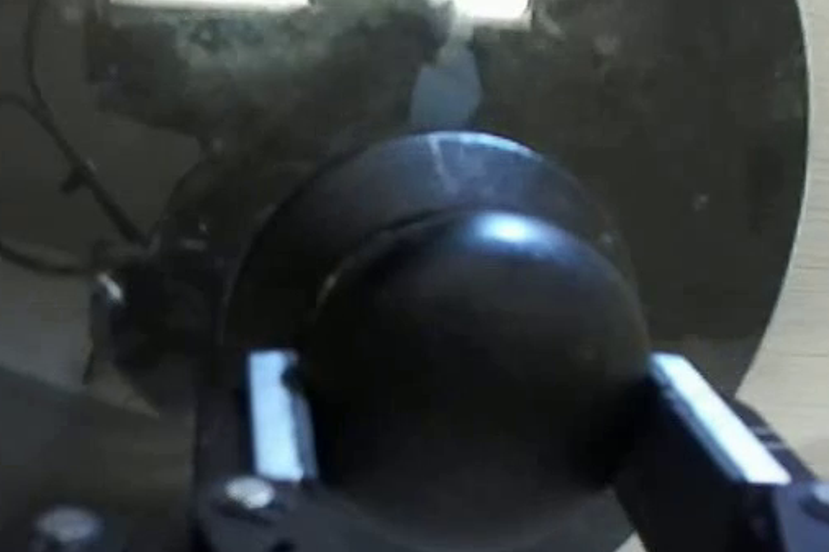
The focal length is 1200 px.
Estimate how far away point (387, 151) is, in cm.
16.6
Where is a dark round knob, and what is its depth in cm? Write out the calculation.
Pixel: (474, 338)
Edge pixels: (473, 212), (473, 551)
Size in pixels = 551 - 212 = 339 px
Actual size: about 4.3 cm
Depth = focal length * actual size / size in pixels = 1200 * 4.3 / 339 = 15.2 cm
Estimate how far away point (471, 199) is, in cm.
15.5
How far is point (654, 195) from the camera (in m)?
0.21
